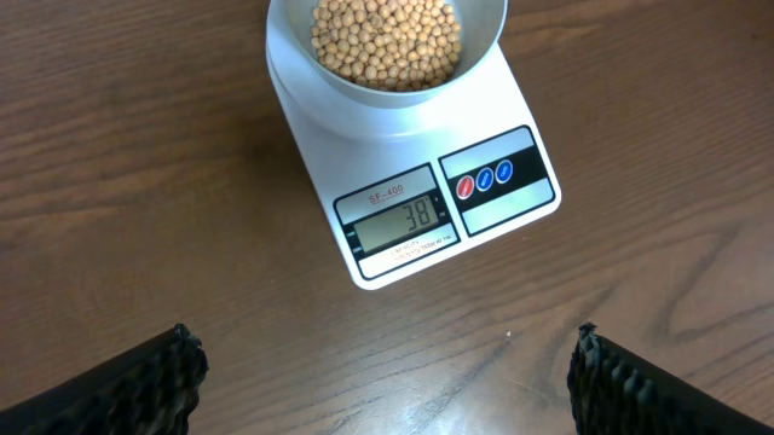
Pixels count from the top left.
1. Give the lateral move that would center the gripper on the scale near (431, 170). Report lengths in cm. Round it. Return JSON. Count right as positive.
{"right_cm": 3}
2. How deep is the scale relative to the fingertips, in the gripper's pointing direction (cm)? Round it. Return JSON.
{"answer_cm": 17}
